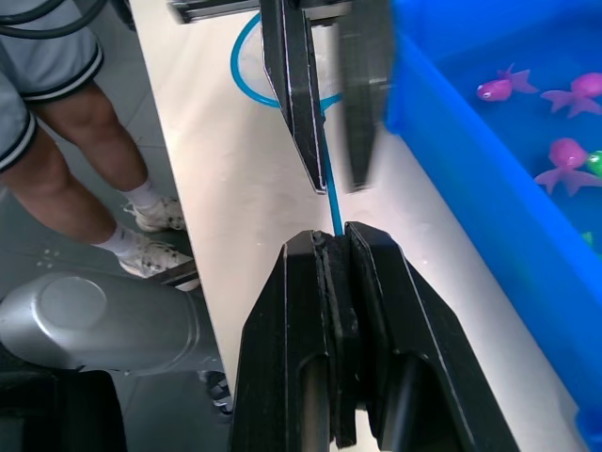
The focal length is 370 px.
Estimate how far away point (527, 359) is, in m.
0.187
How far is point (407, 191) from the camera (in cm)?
25.0
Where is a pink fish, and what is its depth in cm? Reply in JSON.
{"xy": [586, 87], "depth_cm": 22.7}
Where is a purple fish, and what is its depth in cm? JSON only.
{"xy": [567, 154], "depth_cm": 20.9}
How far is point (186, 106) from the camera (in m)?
0.331
